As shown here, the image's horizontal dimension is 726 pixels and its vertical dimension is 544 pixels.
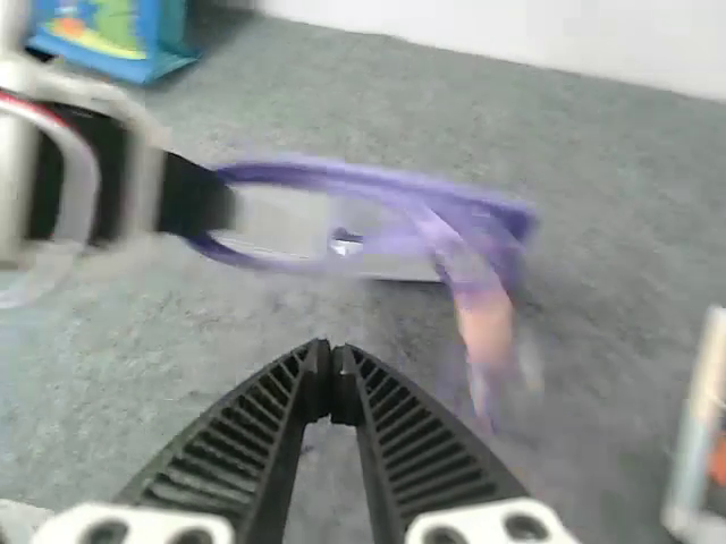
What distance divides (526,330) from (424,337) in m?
0.068

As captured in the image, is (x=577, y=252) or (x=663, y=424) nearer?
(x=663, y=424)

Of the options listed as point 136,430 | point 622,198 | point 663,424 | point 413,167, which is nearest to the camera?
point 663,424

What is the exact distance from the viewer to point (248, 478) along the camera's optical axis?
0.285 ft

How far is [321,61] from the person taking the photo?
1.834 ft

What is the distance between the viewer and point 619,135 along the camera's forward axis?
1.420 feet

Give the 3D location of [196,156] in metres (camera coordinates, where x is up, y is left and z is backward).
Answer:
(0.113, 0.173, -0.499)

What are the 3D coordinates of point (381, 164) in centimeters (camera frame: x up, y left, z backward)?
(9.6, -0.7, -45.4)

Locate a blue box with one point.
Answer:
(108, 27)

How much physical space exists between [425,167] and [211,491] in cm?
39.1

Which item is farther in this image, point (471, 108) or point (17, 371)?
point (471, 108)

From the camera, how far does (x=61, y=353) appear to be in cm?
38.9

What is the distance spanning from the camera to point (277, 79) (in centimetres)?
55.2

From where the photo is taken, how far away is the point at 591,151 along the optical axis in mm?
427

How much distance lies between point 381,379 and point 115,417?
0.303 meters

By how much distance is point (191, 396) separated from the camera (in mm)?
353

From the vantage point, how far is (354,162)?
18.20 inches

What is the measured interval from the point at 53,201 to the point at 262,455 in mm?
83
